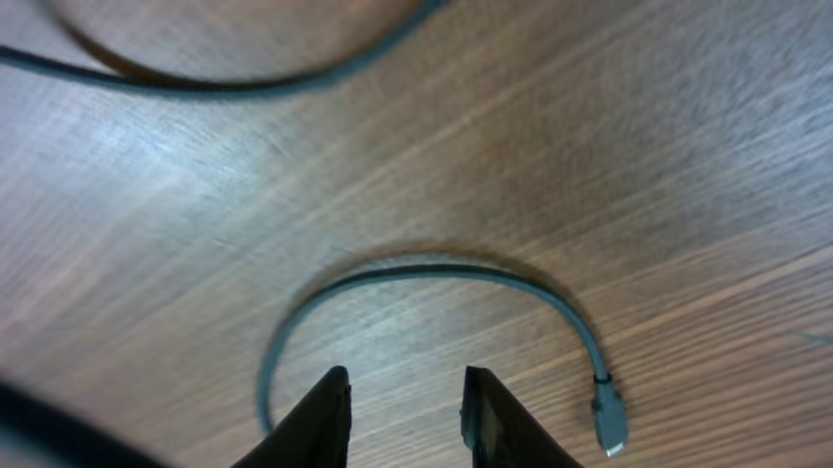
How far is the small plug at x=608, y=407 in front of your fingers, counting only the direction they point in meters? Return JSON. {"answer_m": 0.047}
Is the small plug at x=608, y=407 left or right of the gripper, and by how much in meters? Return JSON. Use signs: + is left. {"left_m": -0.075}
